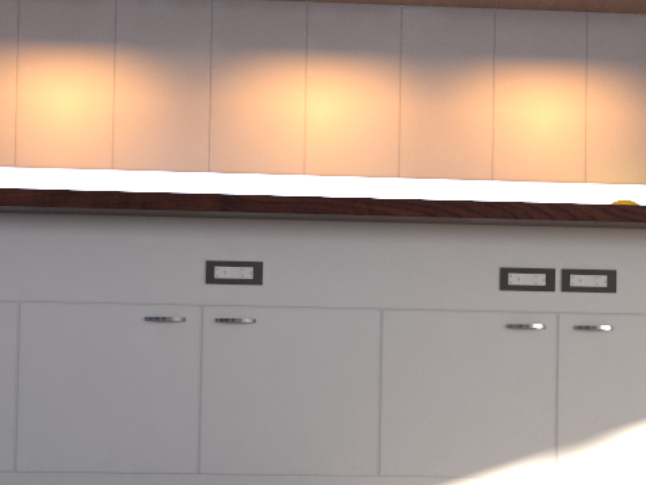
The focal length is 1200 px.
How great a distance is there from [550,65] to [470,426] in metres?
3.32

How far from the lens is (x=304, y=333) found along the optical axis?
11.3ft

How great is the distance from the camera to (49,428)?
339cm

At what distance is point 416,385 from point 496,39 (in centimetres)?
330

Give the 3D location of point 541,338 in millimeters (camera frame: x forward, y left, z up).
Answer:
(3472, -636, -278)

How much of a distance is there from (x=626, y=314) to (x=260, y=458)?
3.76 ft

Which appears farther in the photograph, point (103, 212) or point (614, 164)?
point (614, 164)

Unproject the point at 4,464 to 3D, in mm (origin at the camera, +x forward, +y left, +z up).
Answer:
(3375, 901, -626)

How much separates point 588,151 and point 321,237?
124 inches

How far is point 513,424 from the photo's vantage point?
3.44 m

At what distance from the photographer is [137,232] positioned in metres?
3.47

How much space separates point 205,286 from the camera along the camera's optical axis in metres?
3.46

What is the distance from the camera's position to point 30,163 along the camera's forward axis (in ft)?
20.3

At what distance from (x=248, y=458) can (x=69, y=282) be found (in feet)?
2.35

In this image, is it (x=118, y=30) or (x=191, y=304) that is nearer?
(x=191, y=304)

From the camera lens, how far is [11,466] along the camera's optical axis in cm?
337

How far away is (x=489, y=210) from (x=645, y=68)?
130 inches

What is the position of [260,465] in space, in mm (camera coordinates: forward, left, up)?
(3399, 179, -637)

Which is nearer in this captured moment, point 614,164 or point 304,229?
point 304,229

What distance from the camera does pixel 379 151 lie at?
20.5ft

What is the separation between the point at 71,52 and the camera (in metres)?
6.25
